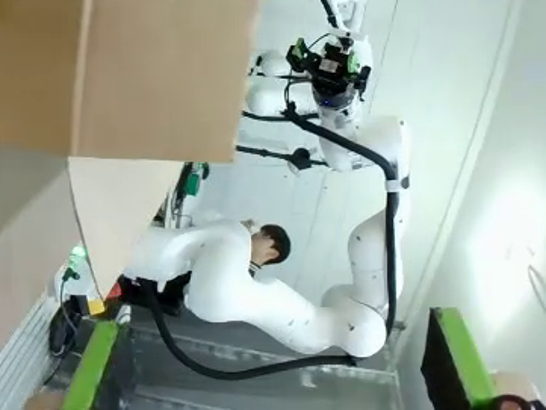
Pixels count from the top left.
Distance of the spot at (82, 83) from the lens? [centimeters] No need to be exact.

35 centimeters.

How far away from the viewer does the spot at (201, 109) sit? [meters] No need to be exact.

0.38 meters.

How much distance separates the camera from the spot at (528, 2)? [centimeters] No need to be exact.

284 centimeters.

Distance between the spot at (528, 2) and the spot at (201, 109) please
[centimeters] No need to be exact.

312 centimeters.

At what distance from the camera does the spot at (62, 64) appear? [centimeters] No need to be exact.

34 centimeters.

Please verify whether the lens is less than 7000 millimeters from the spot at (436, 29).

Yes.

